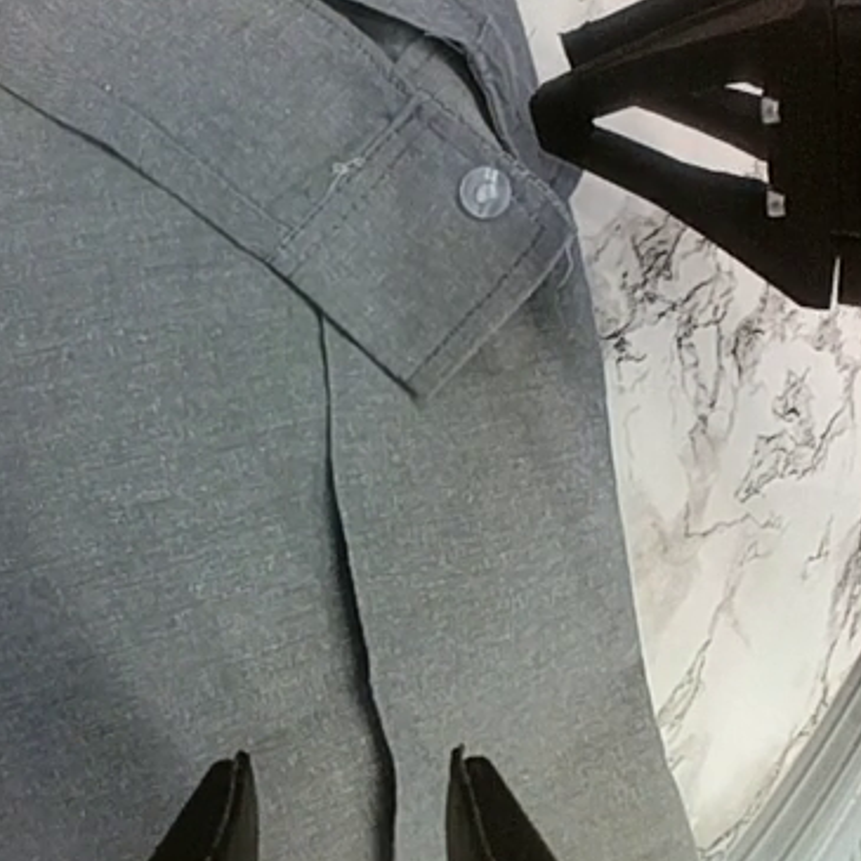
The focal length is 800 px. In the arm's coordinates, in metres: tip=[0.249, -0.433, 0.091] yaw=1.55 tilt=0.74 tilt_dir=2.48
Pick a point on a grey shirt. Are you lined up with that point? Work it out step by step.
Grey shirt: pixel (90, 376)
Where the gripper would land, going straight down: (183, 677)
Offset right in the image ≈ -0.019 m
Offset up in the image ≈ 0.064 m
Image right, in the arm's axes = (cos(yaw), sin(yaw)) = (cos(1.55), sin(1.55)) = (0.021, 1.000)
Image up, in the arm's axes = (-sin(yaw), cos(yaw)) = (-1.000, 0.021)
Move = offset right × image right + offset up × image up = -0.019 × (0.021, 1.000) + 0.064 × (-1.000, 0.021) = (-0.064, -0.018) m
Target = tip + move = (0.249, -0.433) + (-0.064, -0.018) = (0.185, -0.451) m
Distance to move = √((-0.064)² + (-0.018)²) = 0.066 m
Lined up (within 0.02 m)? 0.066 ≥ 0.02, so no
